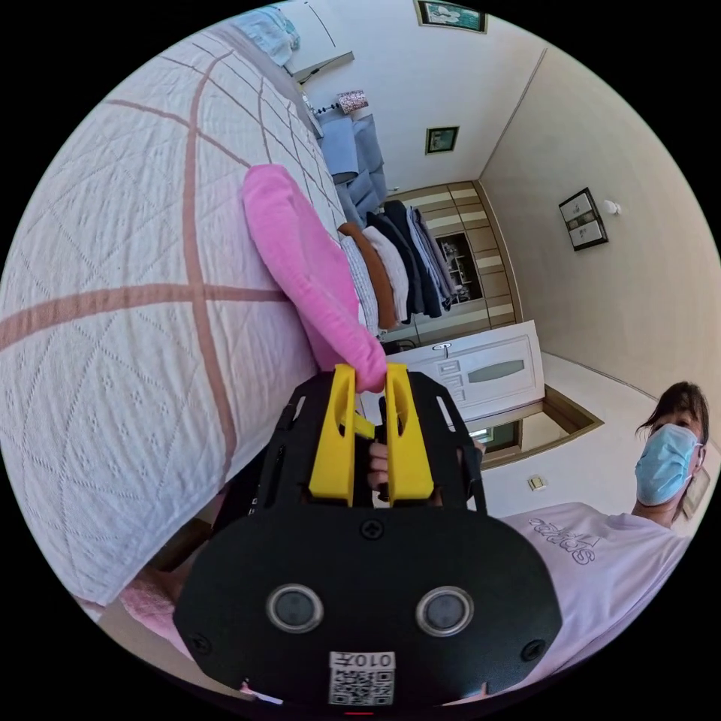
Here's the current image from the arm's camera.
From the camera's point of view, is the surface at (520, 310) or the surface at (387, 215) farther away? Reply in plain English. -> The surface at (520, 310) is farther.
Compared with the surface at (528, 463), is the surface at (470, 221) farther from the camera? Return a boolean. -> true
Distance of the surface at (458, 266) from the lens? Reply in plain English. -> I'd estimate 3.6 meters.
Is it the surface at (346, 192) or the surface at (228, 422) that's closer to the camera? Reply in plain English. -> The surface at (228, 422), it seems.
Let me check the distance from the surface at (458, 266) to the surface at (346, 192). Reply in plain English. -> 2.8 meters
If I drew a straight line from the surface at (520, 310) to the surface at (528, 463), how long would it be? Reply in plain English. -> Somewhere around 3.2 meters.
I need the actual distance from the surface at (387, 215) to the surface at (228, 422), not the on-screen one. Reply in plain English. -> ~0.7 meters
